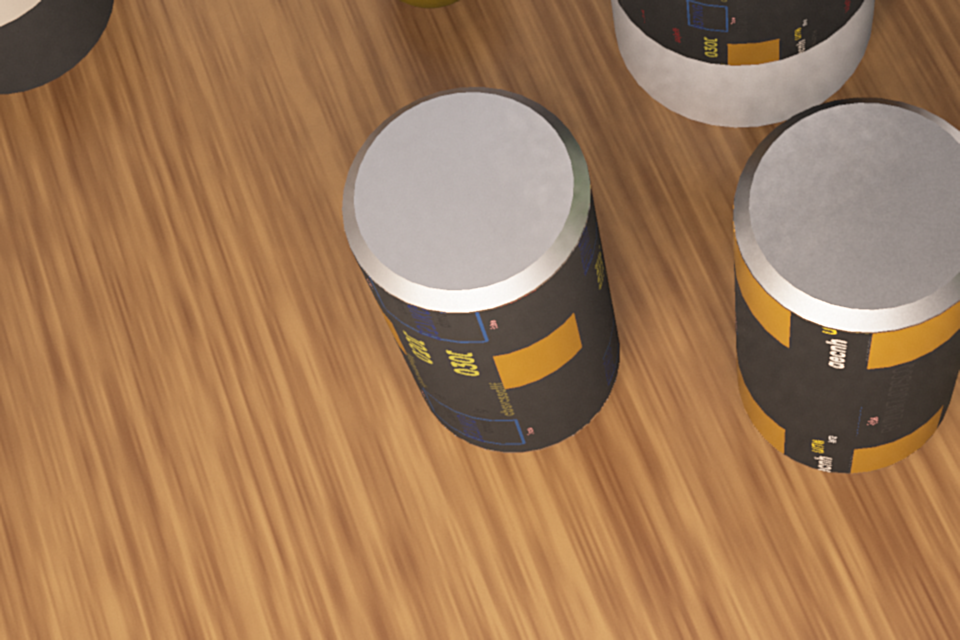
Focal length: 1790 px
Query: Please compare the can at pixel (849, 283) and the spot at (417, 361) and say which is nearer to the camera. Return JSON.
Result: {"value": "can at pixel (849, 283)"}
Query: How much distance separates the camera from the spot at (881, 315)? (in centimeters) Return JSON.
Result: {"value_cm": 43.8}
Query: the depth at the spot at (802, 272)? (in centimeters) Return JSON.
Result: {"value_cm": 44.4}
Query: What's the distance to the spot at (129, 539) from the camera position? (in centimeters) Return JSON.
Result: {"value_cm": 57.3}
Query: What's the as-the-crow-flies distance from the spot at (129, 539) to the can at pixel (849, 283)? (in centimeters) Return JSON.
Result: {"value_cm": 25.5}
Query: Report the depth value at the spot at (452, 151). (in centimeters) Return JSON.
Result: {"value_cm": 47.1}
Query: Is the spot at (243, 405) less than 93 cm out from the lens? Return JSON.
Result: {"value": true}
